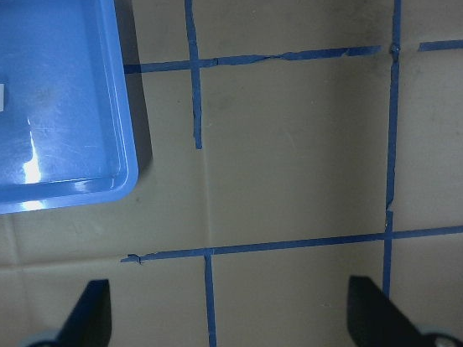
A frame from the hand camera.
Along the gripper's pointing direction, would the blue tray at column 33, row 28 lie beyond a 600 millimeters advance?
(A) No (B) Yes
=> A
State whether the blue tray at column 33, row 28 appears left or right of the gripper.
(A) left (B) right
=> A
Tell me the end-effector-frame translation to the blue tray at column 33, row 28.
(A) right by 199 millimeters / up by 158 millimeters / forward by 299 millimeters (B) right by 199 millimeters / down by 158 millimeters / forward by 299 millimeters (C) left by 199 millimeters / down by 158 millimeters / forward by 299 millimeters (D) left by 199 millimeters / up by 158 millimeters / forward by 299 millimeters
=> D
